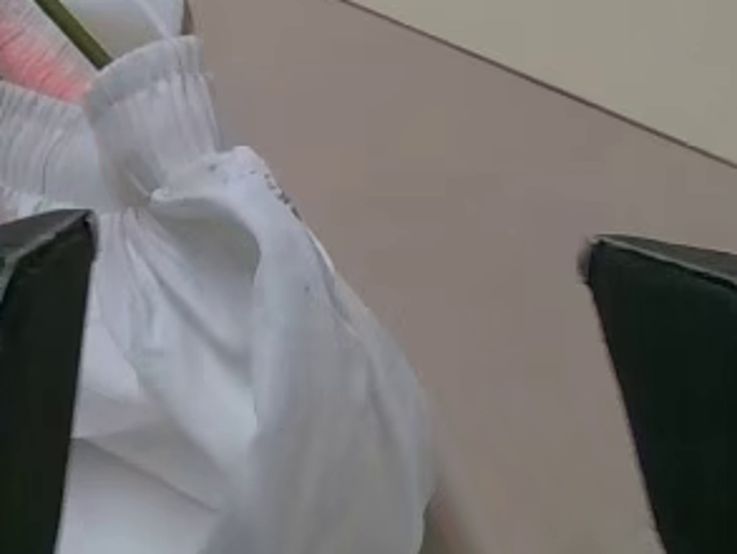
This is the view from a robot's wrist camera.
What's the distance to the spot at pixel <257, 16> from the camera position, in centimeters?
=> 41.5 cm
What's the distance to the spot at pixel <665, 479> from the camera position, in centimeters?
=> 9.1 cm
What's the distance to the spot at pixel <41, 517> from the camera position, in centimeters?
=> 7.6 cm
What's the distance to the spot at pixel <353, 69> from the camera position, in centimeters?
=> 38.8 cm
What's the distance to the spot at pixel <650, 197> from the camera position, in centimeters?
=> 32.0 cm
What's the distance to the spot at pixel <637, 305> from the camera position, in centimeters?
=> 9.6 cm
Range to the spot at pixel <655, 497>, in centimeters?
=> 9.4 cm
